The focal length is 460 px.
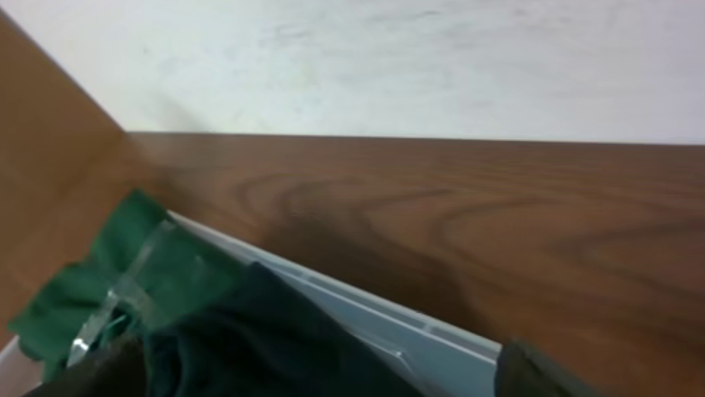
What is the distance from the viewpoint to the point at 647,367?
0.275 metres

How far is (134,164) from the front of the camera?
2.691 ft

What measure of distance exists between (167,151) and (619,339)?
718 mm

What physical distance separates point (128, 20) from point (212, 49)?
14.7 centimetres

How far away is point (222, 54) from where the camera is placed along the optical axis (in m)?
0.555

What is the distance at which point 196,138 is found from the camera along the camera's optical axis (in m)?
0.763

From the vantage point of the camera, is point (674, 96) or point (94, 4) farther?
point (94, 4)

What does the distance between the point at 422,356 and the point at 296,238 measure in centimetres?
28.7

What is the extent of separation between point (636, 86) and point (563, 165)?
80mm

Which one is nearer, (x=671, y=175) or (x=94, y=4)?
(x=671, y=175)

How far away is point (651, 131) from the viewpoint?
14.19 inches

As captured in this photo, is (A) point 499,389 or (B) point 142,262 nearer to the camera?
(A) point 499,389

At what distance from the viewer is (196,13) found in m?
0.514

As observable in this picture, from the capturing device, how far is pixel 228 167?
2.135 feet

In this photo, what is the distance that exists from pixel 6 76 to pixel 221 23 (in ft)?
1.889

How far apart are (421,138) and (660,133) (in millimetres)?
209

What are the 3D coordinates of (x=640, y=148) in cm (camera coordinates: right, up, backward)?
(22.2, 3.8, -37.0)

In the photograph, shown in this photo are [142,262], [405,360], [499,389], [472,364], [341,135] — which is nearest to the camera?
[499,389]

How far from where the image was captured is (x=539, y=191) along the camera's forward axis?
38.8 cm

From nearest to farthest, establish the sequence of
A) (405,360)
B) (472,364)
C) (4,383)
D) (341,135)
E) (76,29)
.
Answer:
(472,364), (405,360), (4,383), (341,135), (76,29)

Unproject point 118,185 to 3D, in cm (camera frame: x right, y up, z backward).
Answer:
(-41.7, 2.3, -79.2)

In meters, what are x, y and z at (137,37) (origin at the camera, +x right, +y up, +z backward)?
(-0.302, 0.225, -0.626)

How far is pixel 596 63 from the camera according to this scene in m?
0.337
